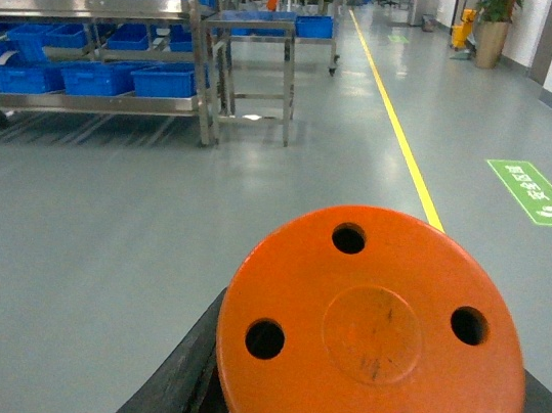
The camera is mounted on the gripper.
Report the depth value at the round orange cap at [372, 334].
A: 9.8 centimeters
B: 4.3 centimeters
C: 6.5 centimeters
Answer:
C
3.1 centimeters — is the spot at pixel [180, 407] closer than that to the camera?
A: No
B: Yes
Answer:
A
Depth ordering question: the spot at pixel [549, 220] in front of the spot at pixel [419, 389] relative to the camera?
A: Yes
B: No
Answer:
B
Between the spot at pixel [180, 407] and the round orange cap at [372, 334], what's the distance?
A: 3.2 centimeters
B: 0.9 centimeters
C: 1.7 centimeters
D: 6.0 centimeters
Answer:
A
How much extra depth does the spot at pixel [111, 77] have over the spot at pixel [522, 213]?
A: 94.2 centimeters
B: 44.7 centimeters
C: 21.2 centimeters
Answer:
B
